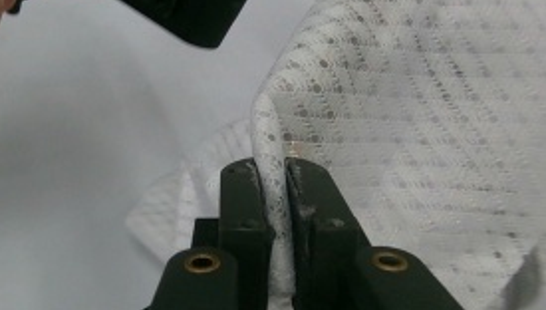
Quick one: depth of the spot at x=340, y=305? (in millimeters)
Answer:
78 mm.
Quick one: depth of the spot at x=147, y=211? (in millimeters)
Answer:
234 mm.
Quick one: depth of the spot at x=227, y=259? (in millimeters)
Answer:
71 mm.
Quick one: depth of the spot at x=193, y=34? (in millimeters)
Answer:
139 mm.
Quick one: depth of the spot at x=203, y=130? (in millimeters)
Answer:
263 mm.
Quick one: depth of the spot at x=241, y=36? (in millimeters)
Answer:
308 mm.
